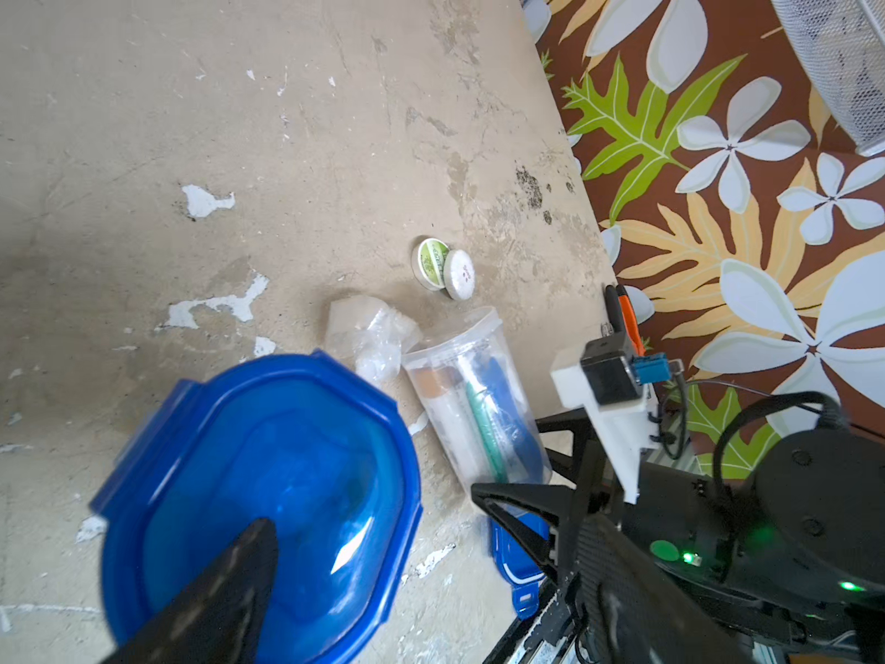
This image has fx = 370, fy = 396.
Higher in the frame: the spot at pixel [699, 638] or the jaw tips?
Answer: the jaw tips
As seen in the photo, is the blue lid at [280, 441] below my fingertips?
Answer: no
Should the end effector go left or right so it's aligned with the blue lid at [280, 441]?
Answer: left
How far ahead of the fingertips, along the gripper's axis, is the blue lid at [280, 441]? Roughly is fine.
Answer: 19 millimetres
